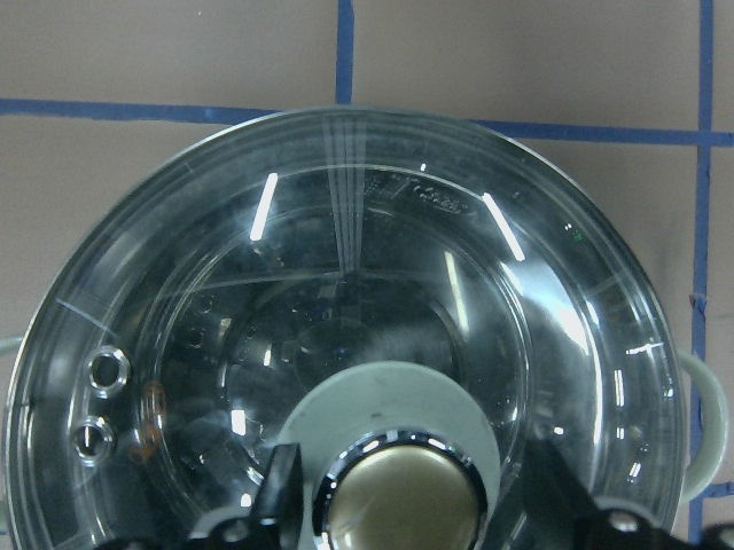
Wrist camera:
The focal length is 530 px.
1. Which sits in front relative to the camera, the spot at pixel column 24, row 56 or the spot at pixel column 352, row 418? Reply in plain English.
The spot at pixel column 352, row 418, I think.
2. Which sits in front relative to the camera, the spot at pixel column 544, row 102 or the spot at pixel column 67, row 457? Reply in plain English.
The spot at pixel column 67, row 457, I think.
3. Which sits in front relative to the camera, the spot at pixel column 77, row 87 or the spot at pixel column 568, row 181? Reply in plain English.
The spot at pixel column 568, row 181, I think.
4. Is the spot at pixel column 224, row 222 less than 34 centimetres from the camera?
Yes.
